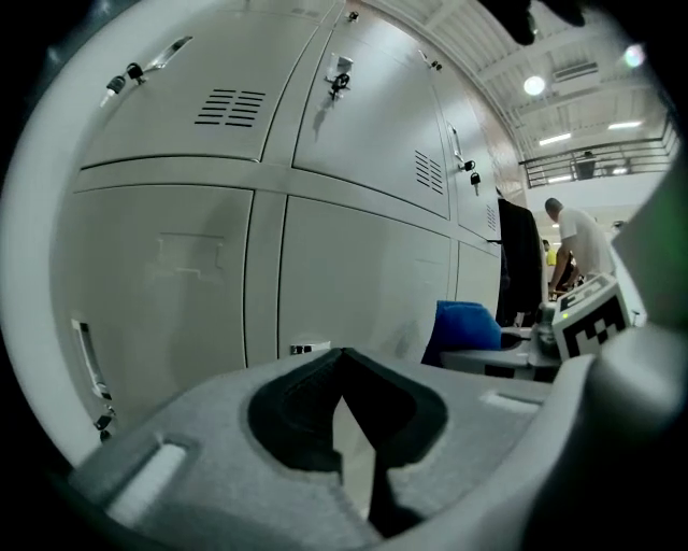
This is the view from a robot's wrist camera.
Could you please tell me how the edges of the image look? Dark and curved, with fisheye distortion.
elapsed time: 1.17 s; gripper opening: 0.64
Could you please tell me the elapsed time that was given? The elapsed time given is 1.17 s.
Looking from the camera, how much further away is the point at (x=483, y=254) than the point at (x=400, y=126), in millimetres? Spell it out. one hundred sixteen millimetres
Please compare the point at (x=407, y=318) and the point at (x=235, y=321) and say which is nearer to the camera. the point at (x=235, y=321)
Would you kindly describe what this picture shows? A wide, curved view past a grey and black gripper shows light-coloured metal lockers, with a blue object and a person in a white top off to the right under a high ceiling.
Quick one: depth of the point at (x=469, y=322), in millimetres? Spell it out. one hundred forty-eight millimetres
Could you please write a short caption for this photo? A gripper faces a bank of pale metal lockers with keys hanging from their locks.
So how far away from us is the point at (x=489, y=276) in this picture, in millimetres? Spell it out. three hundred thirty-seven millimetres
